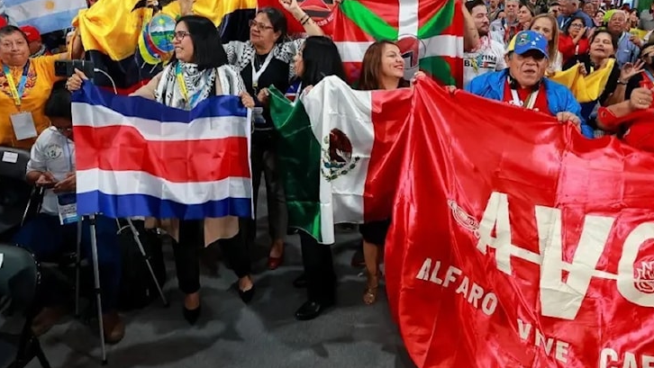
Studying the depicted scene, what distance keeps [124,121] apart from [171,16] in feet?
7.33

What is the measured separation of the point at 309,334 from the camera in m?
3.08

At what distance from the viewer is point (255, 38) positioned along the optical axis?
3636mm

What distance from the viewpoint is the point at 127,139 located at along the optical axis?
2.74 m

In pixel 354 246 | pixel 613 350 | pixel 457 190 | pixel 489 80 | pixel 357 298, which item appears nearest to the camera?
pixel 613 350

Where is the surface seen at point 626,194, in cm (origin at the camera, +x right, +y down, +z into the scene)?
(121, 4, 200)

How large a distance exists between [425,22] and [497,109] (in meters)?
1.61

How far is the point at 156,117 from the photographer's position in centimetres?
277

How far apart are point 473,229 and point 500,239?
0.43ft

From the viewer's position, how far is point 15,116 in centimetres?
369

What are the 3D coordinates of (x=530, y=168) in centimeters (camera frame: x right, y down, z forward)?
(88, -7, 219)

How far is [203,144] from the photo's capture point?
282 centimetres

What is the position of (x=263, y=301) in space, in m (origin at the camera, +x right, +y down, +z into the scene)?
(-0.40, 0.75, 3.43)

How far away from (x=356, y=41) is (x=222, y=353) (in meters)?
2.29

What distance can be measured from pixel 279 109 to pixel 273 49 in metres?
0.84

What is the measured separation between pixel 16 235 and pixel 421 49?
9.21ft

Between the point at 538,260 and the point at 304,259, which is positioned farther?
the point at 304,259

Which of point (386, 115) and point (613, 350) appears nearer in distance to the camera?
point (613, 350)

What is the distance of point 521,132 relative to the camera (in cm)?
226

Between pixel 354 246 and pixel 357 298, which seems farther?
pixel 354 246

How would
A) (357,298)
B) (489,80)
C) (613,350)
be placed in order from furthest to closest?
(357,298) → (489,80) → (613,350)

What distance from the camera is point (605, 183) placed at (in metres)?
2.04

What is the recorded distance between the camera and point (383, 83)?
311cm
